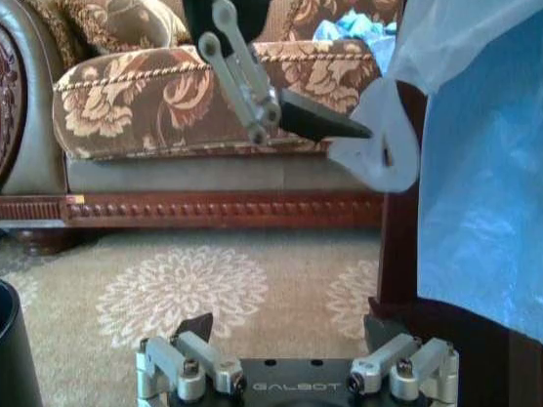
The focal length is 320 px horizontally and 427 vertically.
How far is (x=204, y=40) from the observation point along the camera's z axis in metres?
0.15

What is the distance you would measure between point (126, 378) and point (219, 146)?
18.64 inches

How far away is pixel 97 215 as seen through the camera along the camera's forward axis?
96.6 cm

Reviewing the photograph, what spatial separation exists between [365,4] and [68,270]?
1.36 metres

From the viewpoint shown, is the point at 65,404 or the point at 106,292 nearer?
the point at 65,404

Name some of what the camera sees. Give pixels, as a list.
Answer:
- bag (491, 203)

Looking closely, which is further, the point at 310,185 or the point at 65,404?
the point at 310,185

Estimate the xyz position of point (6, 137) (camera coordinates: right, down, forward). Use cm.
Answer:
(-78.1, -14.7, 92.8)

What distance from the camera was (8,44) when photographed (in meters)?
0.88

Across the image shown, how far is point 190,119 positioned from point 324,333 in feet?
1.73

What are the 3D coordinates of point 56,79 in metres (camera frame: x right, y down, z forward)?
(-0.619, -0.267, 0.911)

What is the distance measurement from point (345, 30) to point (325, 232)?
1.891 ft

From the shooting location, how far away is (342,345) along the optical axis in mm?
655

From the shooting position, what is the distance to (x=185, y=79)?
838mm

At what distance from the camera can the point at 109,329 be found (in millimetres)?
710

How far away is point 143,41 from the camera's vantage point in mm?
1004

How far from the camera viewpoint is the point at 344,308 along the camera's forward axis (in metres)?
0.76

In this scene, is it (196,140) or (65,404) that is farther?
(196,140)
